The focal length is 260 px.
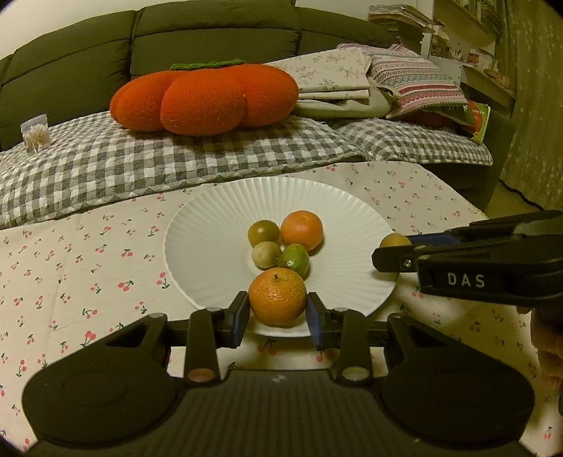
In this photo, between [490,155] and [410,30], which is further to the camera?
[410,30]

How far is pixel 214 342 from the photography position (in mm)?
77

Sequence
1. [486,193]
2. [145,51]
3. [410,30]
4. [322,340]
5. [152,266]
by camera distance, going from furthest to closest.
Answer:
1. [410,30]
2. [486,193]
3. [145,51]
4. [152,266]
5. [322,340]

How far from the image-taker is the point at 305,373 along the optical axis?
0.061 metres

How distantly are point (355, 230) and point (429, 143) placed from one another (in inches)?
17.60

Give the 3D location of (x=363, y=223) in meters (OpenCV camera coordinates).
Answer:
(0.089, -0.013, 0.262)

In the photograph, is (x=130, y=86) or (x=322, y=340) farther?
(x=130, y=86)

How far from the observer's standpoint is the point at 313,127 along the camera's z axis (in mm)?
477

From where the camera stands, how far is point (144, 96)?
31.6cm

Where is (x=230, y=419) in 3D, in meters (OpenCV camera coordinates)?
(-0.010, 0.039, 0.045)

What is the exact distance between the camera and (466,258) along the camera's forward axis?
0.320 ft

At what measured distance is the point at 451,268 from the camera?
0.102 metres

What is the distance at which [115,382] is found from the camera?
49 millimetres

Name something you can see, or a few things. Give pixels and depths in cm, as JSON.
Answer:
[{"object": "dimpled mandarin", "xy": [277, 296], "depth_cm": 13.6}]

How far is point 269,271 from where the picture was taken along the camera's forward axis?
0.487 ft

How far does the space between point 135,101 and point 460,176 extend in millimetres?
805

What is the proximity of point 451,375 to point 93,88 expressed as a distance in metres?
0.969

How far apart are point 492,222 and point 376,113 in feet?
1.700
